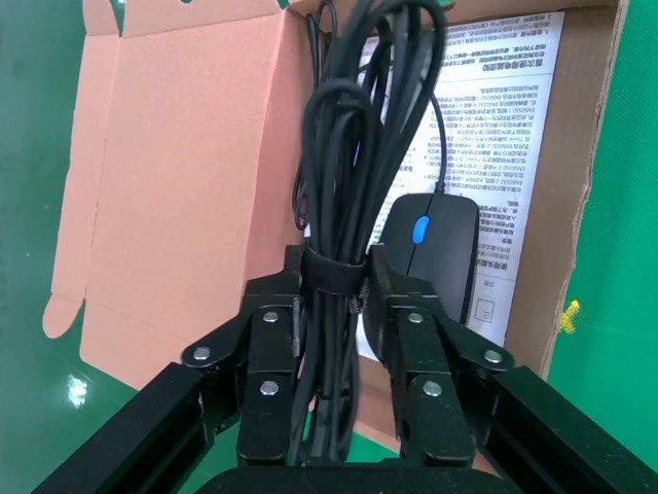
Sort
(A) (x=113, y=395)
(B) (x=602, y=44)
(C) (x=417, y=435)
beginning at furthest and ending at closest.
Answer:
(A) (x=113, y=395)
(B) (x=602, y=44)
(C) (x=417, y=435)

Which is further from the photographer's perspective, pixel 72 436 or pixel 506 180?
pixel 72 436

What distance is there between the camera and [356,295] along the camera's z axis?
15.7 cm

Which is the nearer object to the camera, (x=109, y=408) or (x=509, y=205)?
(x=509, y=205)

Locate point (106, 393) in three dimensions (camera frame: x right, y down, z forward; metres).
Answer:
(-0.231, 0.152, 0.450)

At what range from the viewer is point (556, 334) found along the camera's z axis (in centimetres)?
22.2

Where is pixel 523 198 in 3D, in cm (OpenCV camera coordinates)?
(9.9, -2.5, 23.2)

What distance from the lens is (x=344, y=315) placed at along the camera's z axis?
0.158m

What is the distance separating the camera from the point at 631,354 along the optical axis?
0.676 feet

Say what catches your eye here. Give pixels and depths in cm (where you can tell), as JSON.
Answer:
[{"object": "black mouse", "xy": [437, 252], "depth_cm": 24.9}, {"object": "data cable", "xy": [356, 135]}]

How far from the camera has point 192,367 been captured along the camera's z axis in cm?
10.1

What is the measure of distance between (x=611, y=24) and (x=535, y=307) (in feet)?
0.445

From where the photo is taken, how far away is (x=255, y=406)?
0.293 ft

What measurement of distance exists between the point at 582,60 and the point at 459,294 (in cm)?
12.7

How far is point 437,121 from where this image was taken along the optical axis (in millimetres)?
254

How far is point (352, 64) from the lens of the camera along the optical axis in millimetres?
141

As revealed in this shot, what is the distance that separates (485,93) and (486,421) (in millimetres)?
190

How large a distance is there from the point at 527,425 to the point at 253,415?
56 millimetres
